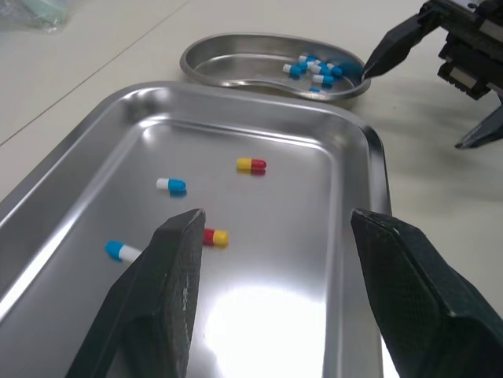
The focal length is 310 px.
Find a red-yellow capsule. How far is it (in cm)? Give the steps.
Pixel: (245, 163)
Edge pixels: (236, 163), (266, 163)
Apparent span = 266 - 236 = 30 px
Real span ≈ 2.1 cm
Depth = focal length × real span / apparent span = 310 × 2.1 / 30 = 21.7 cm
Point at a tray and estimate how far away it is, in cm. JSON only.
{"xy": [284, 301], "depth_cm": 16.5}
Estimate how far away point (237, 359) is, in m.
0.145
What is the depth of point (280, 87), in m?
0.278
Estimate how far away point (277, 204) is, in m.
0.210
